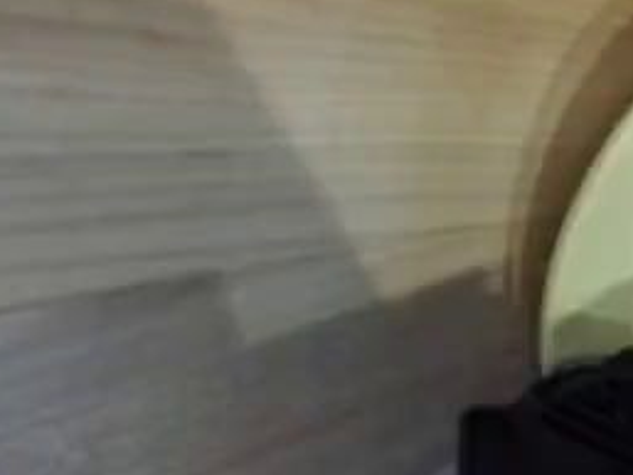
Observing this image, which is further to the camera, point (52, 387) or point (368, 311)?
point (368, 311)

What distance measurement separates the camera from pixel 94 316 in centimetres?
13.1

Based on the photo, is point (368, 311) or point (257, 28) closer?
point (257, 28)

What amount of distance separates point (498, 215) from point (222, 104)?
0.064m

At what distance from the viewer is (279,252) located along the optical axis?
145mm

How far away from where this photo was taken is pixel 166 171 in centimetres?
13.2

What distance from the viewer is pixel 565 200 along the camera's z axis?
18.6 cm

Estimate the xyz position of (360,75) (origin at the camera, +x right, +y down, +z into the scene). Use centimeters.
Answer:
(0.7, -2.6, 14.7)

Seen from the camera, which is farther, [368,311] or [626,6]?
[626,6]

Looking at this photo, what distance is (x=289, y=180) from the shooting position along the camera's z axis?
144mm

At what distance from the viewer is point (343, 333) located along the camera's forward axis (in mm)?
157

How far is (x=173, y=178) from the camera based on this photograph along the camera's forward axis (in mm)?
133

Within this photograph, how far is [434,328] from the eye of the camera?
170 millimetres

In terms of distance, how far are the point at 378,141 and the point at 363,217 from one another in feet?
0.043

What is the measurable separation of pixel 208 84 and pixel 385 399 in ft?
0.224

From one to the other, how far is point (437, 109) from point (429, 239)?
0.077 feet

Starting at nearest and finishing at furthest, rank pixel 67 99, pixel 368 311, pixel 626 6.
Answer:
pixel 67 99, pixel 368 311, pixel 626 6

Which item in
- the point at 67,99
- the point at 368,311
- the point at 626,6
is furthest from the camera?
the point at 626,6

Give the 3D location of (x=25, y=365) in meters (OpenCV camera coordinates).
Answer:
(-0.039, 0.018, 0.127)

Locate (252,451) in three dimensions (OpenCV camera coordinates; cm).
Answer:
(-1.1, 3.6, 15.2)

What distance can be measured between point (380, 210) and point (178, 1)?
49 millimetres

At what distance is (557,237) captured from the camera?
0.187 m

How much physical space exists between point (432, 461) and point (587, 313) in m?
0.048
